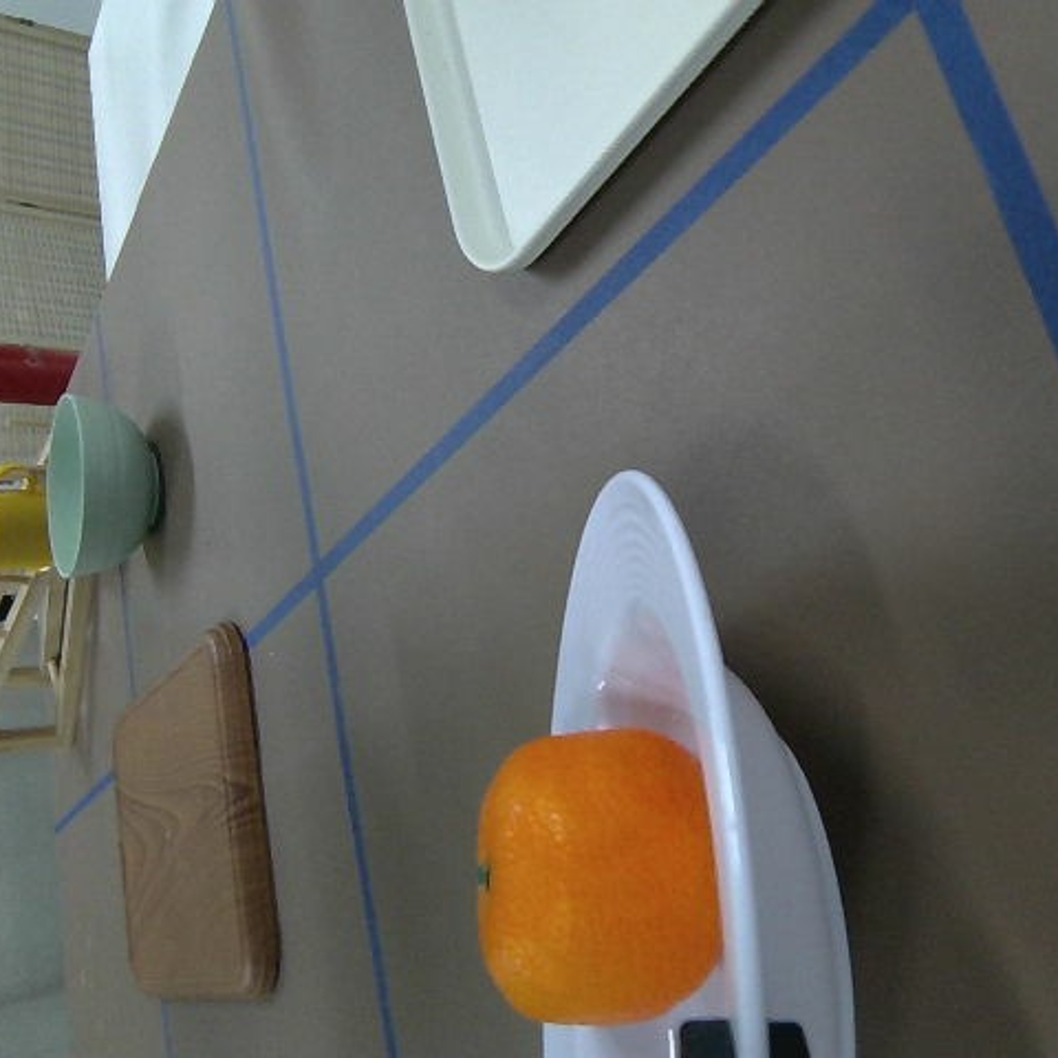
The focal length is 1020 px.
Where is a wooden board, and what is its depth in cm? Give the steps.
Location: (197, 865)
Opposite edges: (177, 669), (209, 998)
Size in pixels = √((209 - 177)² + (998 - 669)²) = 331 px
Real size ≈ 20.4 cm
Distance = focal length · real size / size in pixels = 1020 · 20.4 / 331 = 62.9 cm
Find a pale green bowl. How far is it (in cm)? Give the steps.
Location: (104, 468)
Opposite edges: (103, 404), (103, 569)
Size in pixels = 569 - 404 = 165 px
Real size ≈ 11.9 cm
Distance = focal length · real size / size in pixels = 1020 · 11.9 / 165 = 73.6 cm
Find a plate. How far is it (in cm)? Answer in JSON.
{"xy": [642, 660], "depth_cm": 26.3}
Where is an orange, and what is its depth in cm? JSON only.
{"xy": [598, 880], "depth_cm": 19.2}
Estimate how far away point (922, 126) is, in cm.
23.6
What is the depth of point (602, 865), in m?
0.193
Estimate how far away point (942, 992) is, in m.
0.231
